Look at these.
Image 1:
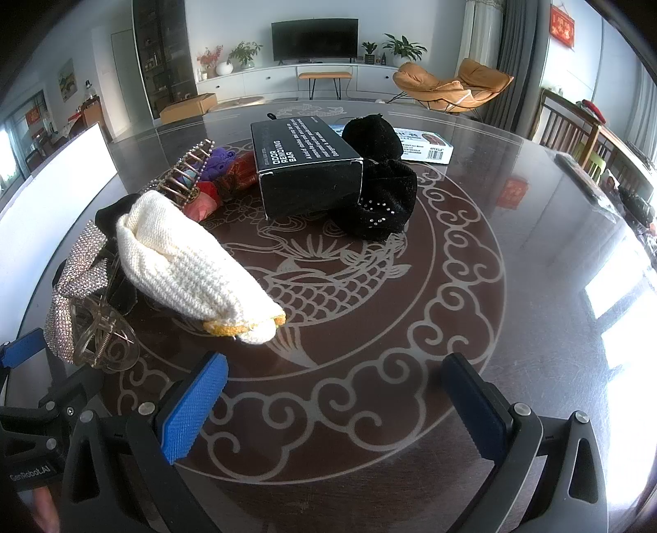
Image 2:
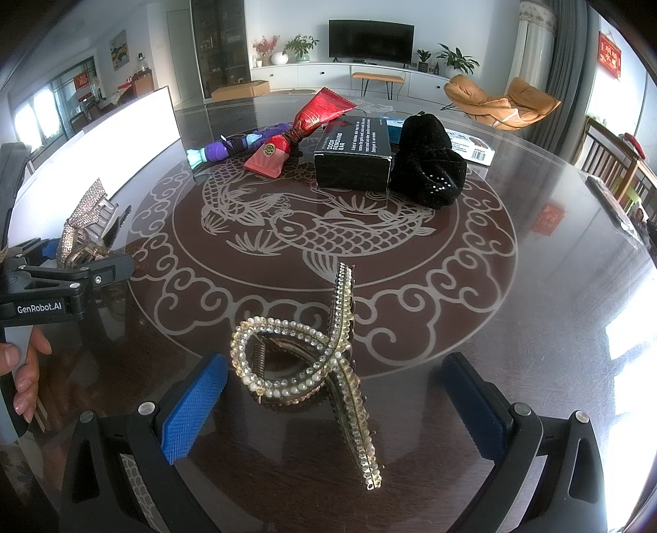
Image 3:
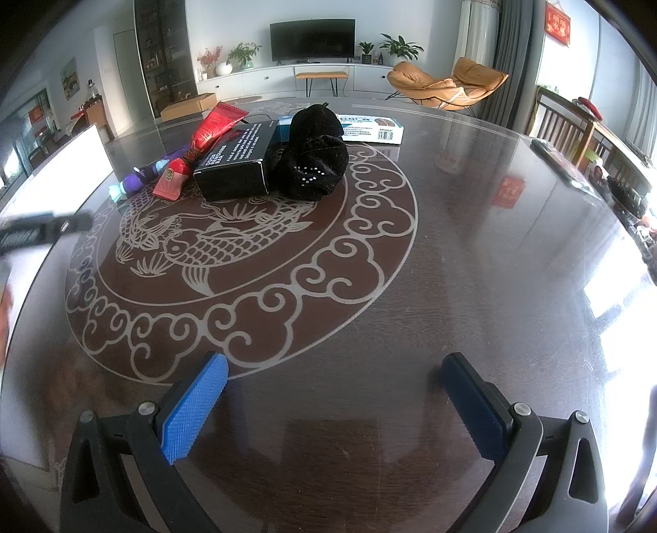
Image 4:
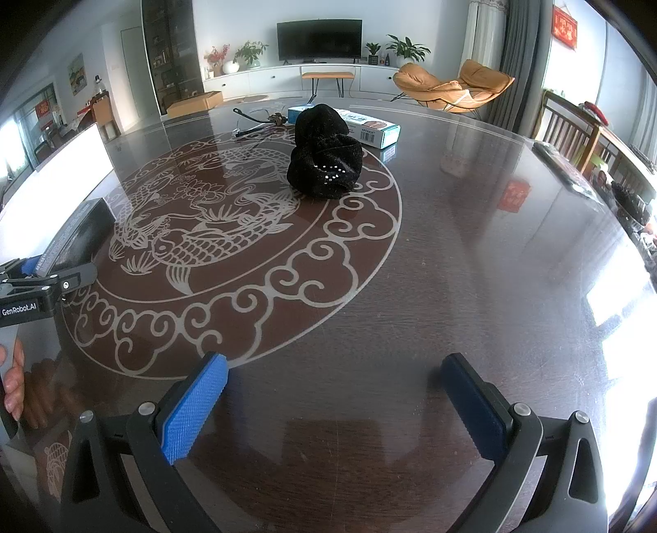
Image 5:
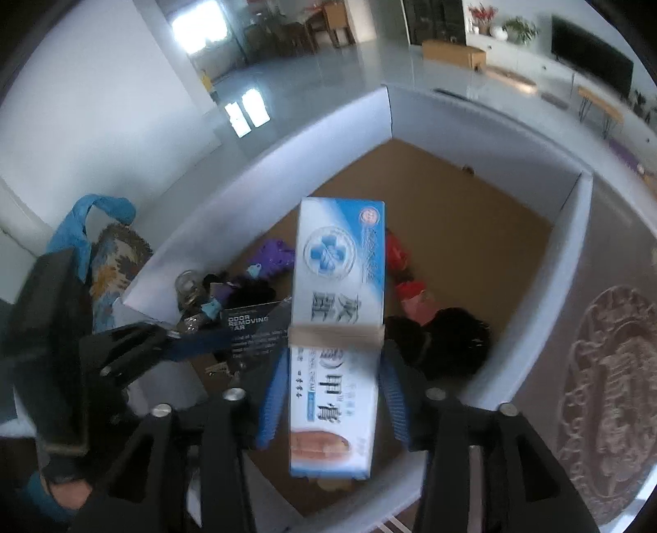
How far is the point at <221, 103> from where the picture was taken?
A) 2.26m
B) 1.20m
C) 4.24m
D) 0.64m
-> A
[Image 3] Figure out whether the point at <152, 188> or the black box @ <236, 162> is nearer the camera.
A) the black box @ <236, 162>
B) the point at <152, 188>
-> A
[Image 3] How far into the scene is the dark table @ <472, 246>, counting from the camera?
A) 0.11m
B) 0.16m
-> B
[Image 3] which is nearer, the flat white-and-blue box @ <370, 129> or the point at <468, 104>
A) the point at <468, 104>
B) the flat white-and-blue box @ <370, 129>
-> B
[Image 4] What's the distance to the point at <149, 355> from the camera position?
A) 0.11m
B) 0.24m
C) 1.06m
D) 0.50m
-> A
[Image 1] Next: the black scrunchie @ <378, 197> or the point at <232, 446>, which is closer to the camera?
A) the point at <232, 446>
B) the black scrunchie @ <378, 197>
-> A
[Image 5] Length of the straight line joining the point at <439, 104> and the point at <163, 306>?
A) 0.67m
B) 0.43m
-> B
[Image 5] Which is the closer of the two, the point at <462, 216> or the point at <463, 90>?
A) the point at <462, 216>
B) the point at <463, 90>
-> A
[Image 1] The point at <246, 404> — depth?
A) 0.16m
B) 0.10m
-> B
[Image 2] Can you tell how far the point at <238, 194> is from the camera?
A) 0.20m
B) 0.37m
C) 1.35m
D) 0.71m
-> A
